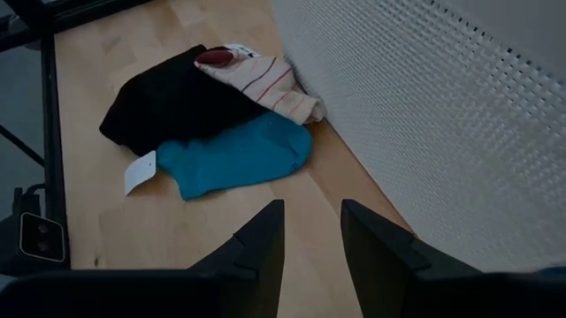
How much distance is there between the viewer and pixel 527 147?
126 millimetres

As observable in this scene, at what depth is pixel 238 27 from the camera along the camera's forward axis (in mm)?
460

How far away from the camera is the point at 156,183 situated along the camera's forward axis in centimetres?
31.9

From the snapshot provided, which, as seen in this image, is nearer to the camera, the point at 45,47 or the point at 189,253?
the point at 189,253

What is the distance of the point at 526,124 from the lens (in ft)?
0.395

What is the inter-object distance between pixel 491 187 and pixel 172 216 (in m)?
0.272

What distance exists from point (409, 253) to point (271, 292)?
3.6cm

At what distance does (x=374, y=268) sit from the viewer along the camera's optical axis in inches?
2.92

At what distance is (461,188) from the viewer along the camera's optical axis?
7.35 inches

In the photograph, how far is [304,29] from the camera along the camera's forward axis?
0.267 metres

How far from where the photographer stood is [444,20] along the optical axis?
0.133m

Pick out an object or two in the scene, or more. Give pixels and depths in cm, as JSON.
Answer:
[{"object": "bin", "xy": [424, 115], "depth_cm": 17.9}]

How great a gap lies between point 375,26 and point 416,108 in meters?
0.058

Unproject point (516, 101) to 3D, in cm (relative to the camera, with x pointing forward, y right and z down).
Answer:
(12.0, 9.8, -2.5)

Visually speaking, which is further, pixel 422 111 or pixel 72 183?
pixel 72 183

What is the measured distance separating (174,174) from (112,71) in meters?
0.237

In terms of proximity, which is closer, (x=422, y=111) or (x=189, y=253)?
(x=422, y=111)

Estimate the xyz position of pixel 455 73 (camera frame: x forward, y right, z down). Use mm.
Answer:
(142, 86, -43)
